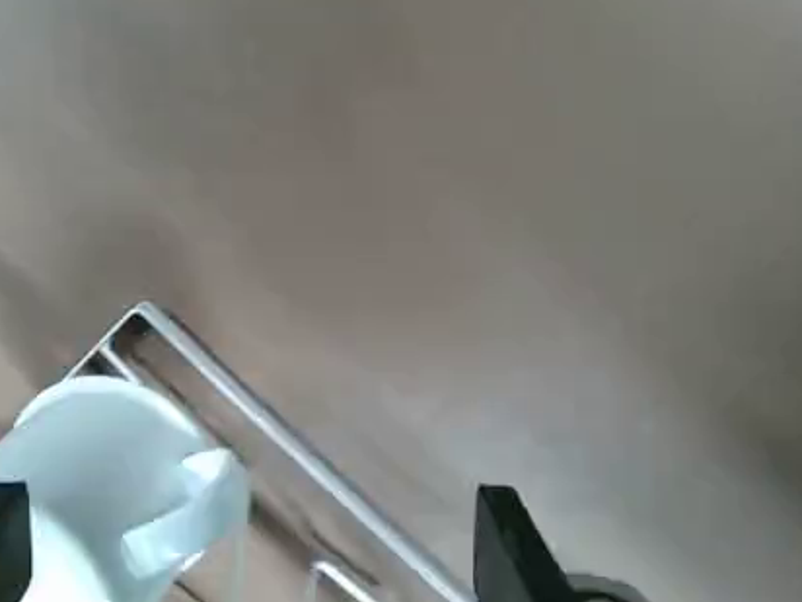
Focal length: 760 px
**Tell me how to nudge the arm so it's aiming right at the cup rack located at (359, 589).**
3.4 centimeters right, then 13.3 centimeters down

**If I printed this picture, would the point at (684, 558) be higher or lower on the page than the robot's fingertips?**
Lower

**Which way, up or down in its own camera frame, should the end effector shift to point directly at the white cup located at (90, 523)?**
Down

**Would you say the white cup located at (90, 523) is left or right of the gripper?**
Left

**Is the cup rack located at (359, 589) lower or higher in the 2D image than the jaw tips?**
Lower

